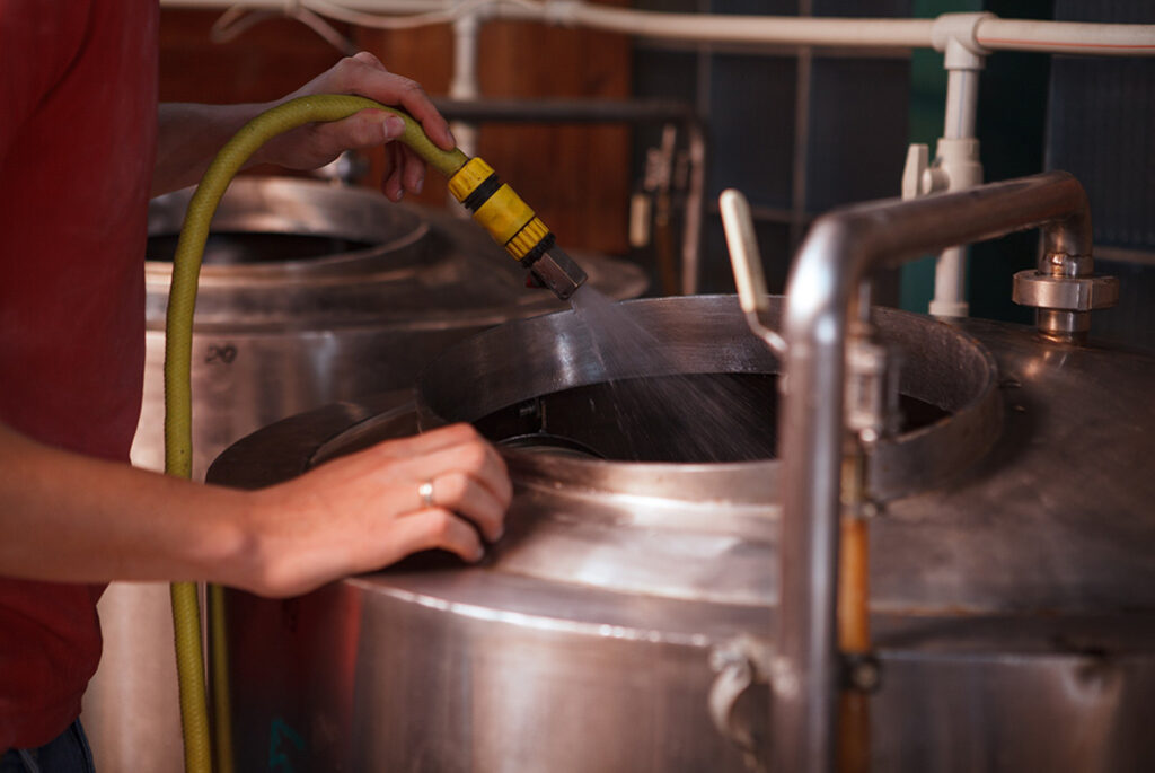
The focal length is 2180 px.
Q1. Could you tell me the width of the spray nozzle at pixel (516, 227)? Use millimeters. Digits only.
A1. 35

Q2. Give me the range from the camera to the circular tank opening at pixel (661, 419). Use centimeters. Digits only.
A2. 178.6

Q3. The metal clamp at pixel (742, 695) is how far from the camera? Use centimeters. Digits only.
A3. 126.5

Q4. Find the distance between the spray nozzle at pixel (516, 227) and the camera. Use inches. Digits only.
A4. 62.9

